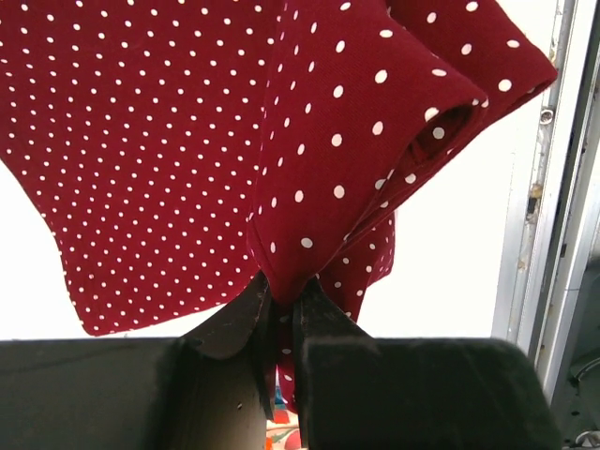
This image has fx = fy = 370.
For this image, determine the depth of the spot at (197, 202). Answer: I'd say 9.6in.
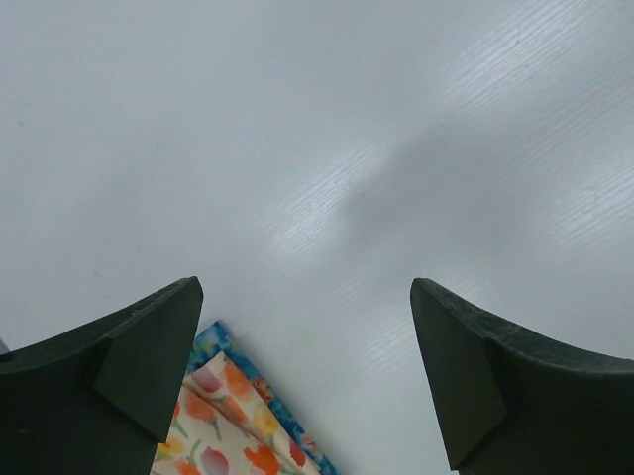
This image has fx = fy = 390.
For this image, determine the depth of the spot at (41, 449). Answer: I'd say 2.6in.
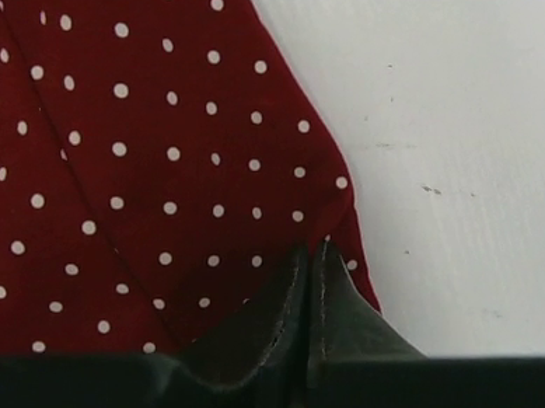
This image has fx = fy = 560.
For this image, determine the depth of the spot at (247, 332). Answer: I'd say 3.5in.
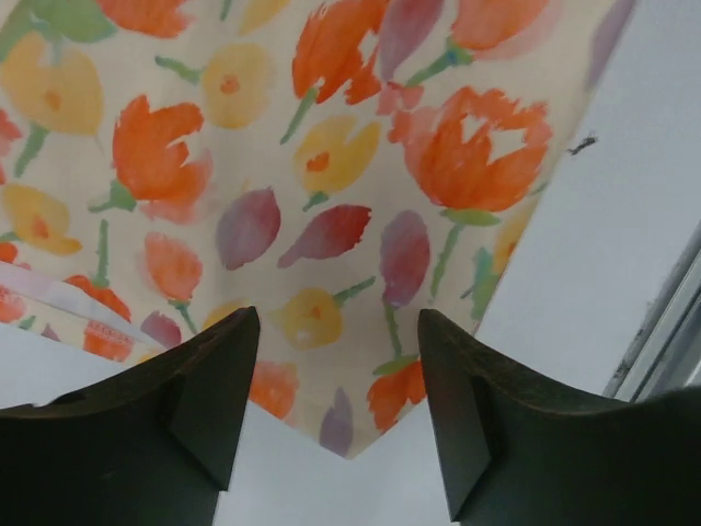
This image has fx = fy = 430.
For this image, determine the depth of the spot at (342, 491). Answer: I'd say 9.5in.
